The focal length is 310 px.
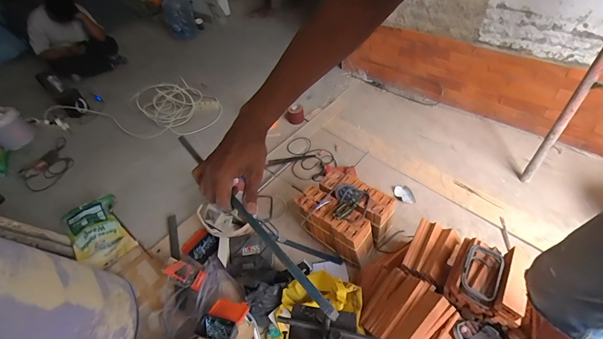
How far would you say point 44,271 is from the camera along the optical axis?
1.04 meters

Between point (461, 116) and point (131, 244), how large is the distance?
80.68 inches

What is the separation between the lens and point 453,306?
0.98 m

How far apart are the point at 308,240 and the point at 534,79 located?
155.0cm

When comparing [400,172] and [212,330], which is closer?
[212,330]

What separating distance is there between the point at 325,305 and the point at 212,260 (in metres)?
1.15

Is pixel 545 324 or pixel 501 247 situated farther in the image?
pixel 501 247

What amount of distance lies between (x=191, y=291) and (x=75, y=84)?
195.8 cm

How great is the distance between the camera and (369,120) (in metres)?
2.09

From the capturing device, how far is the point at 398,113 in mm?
2108

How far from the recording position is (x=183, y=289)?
1374 mm

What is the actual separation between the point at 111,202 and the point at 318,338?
67.22 inches

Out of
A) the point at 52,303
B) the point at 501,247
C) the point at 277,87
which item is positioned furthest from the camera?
the point at 501,247

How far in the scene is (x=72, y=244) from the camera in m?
1.54

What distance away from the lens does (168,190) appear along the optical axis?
178.8 centimetres

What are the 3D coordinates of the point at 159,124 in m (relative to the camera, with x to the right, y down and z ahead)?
(-1.009, -0.317, 2.228)

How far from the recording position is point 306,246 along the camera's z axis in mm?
1535

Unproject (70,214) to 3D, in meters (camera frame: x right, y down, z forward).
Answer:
(-1.167, 0.228, 1.586)

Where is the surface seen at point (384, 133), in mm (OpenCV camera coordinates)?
(524, -230, 1989)

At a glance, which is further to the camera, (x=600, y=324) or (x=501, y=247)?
(x=501, y=247)

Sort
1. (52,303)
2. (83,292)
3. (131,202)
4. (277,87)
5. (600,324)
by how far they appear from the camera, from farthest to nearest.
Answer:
1. (131,202)
2. (83,292)
3. (52,303)
4. (600,324)
5. (277,87)

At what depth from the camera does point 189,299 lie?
53.92 inches

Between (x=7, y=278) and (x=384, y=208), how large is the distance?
1.28 m
